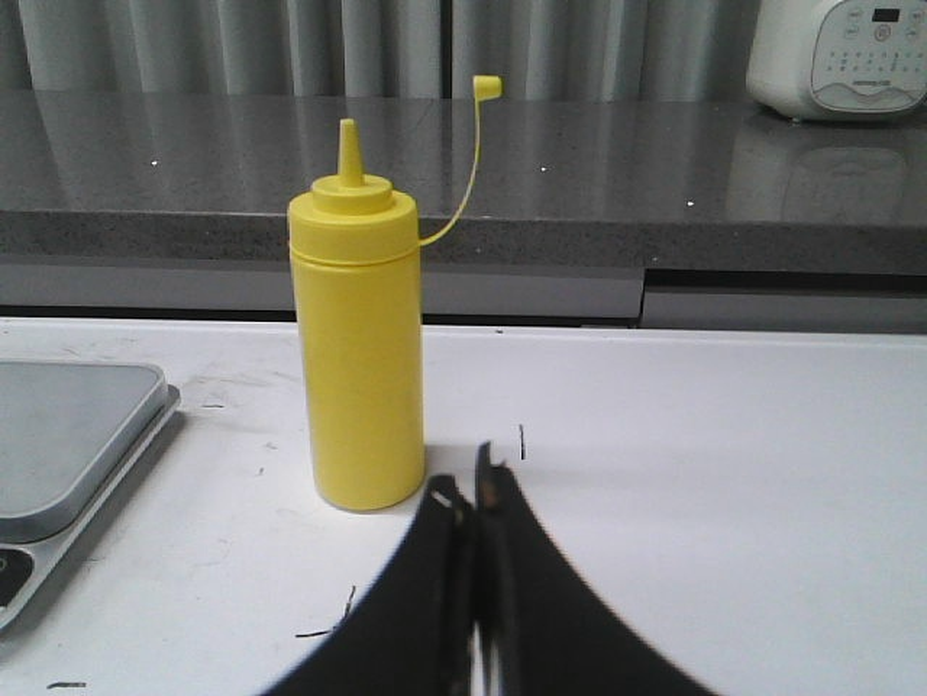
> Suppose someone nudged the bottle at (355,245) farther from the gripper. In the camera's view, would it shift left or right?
left
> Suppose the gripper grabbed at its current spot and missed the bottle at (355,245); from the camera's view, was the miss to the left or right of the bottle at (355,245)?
right
